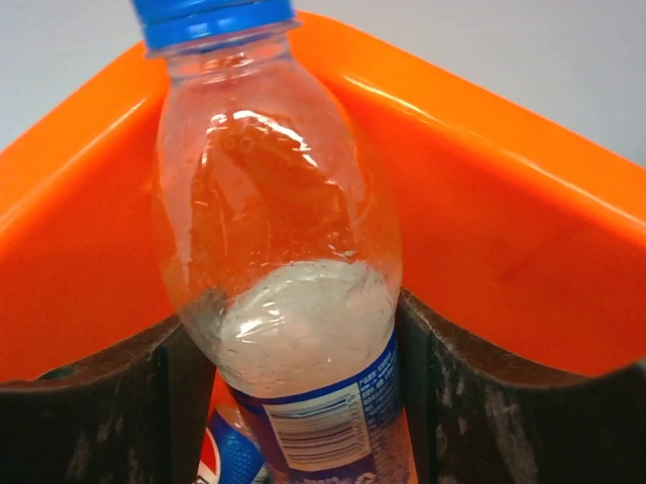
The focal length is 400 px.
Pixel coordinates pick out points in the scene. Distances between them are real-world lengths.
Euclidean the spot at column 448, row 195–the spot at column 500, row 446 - 6.6 centimeters
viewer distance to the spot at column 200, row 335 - 9.8 centimeters
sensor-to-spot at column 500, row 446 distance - 5.9 centimeters
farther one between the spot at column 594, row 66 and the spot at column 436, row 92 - the spot at column 594, row 66
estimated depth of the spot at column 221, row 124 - 9.3 centimeters
